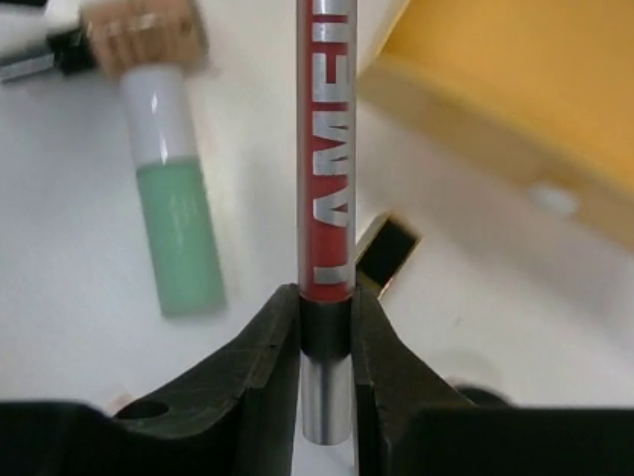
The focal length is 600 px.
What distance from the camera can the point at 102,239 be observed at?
0.295 metres

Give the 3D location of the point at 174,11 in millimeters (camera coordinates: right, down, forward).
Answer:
(-65, -104, 274)

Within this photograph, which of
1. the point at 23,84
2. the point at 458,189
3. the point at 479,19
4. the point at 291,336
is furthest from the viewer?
the point at 458,189

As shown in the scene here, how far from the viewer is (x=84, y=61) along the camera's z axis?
0.903 feet

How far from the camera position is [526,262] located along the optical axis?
33.5 cm

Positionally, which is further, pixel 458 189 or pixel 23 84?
pixel 458 189

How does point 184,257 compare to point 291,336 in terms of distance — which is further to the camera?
point 184,257

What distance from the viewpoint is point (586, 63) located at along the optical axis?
26.9cm

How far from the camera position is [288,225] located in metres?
0.312

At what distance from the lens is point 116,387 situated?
0.963ft

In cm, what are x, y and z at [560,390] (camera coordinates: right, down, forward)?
(13.9, 8.7, 33.6)

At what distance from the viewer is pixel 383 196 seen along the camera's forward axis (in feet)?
1.056

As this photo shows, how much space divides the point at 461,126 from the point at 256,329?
148 millimetres

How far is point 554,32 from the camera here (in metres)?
0.266

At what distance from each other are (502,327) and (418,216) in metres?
0.079

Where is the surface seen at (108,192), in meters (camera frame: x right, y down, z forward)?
(-0.102, -0.022, 0.297)

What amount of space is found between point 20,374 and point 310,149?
0.737 ft

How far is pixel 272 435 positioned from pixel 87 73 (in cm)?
25.7

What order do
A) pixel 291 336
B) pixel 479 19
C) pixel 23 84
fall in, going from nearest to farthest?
pixel 291 336, pixel 479 19, pixel 23 84

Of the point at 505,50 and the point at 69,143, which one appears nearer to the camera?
the point at 505,50

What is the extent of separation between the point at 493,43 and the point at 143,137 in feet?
0.542

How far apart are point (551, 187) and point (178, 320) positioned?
0.185 metres

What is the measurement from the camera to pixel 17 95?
0.956ft
